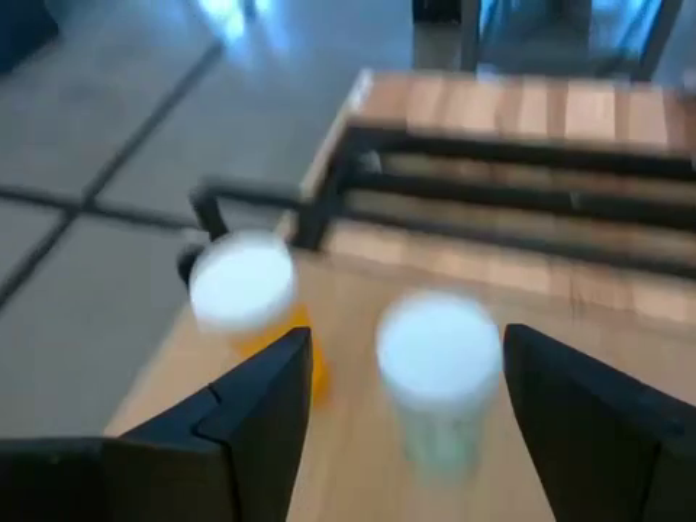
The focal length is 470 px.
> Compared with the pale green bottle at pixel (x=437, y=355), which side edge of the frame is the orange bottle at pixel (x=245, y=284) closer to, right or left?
Left.
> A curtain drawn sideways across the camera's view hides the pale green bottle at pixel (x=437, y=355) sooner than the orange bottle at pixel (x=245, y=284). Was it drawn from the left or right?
Right.
